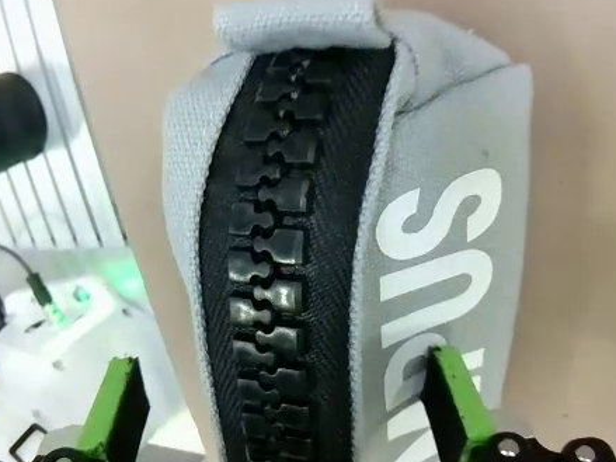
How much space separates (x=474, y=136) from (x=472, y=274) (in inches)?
1.46

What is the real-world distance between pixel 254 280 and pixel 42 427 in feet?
0.990

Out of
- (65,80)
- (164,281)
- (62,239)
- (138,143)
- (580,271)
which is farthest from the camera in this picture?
(62,239)

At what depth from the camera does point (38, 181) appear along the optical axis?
0.400 metres

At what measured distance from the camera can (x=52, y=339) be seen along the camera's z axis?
363mm

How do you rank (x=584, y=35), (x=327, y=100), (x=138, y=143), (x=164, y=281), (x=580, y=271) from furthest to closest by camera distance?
(x=164, y=281) → (x=138, y=143) → (x=580, y=271) → (x=584, y=35) → (x=327, y=100)

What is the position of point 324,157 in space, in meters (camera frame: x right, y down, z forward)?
(0.003, -0.013, 0.090)

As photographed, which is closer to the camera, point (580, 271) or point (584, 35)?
point (584, 35)

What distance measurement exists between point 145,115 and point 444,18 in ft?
0.355

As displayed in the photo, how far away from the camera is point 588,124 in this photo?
0.131m

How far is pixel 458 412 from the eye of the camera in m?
0.109

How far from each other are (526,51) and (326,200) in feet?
0.271

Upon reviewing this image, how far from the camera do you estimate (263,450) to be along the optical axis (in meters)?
0.106

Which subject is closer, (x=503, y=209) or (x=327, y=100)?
(x=327, y=100)

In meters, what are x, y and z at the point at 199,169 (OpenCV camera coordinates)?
(-0.020, -0.012, 0.096)

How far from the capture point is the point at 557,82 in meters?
0.129

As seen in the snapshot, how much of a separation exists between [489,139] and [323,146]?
0.049 m

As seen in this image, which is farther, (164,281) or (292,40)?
(164,281)

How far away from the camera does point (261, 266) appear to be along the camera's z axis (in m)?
0.093

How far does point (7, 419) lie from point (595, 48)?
0.387 metres

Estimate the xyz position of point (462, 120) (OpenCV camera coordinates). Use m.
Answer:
(0.035, -0.025, 0.111)

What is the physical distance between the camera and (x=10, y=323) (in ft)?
1.426

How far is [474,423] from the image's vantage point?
10.4cm
